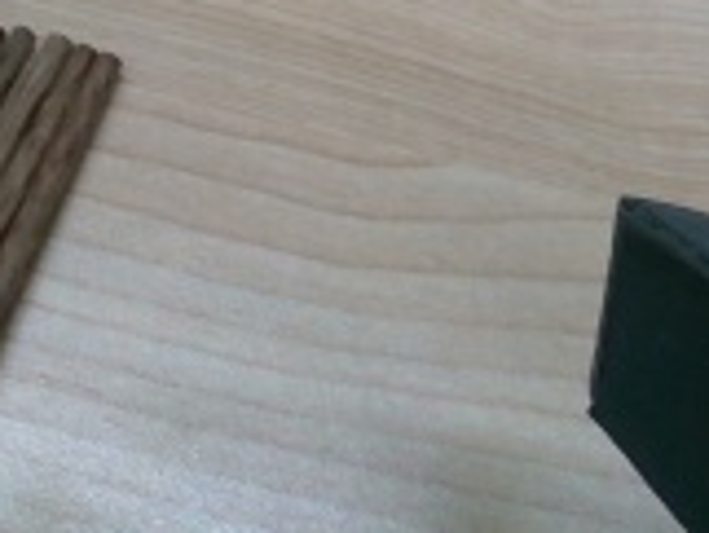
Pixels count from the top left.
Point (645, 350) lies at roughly 93mm from the camera.
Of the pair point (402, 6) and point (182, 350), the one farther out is point (402, 6).
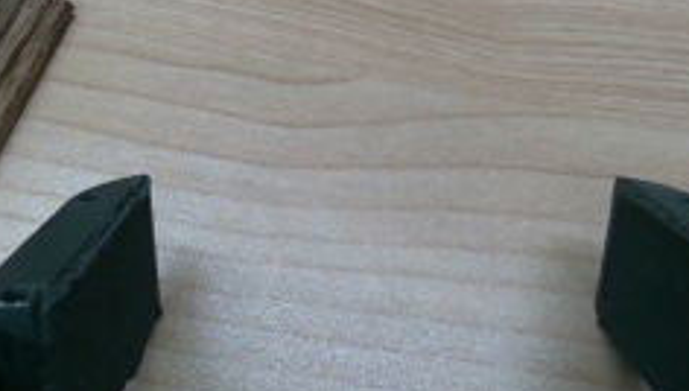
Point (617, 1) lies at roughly 135mm from the camera.
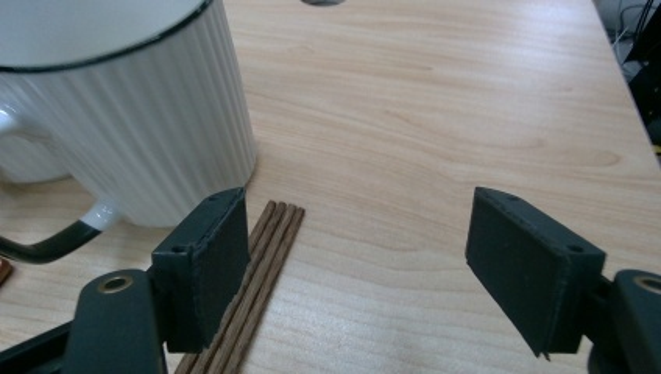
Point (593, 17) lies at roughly 300mm from the camera.
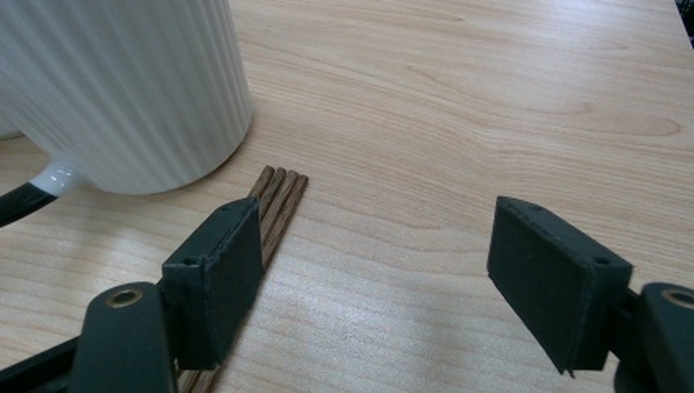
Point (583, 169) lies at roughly 163mm from the camera.
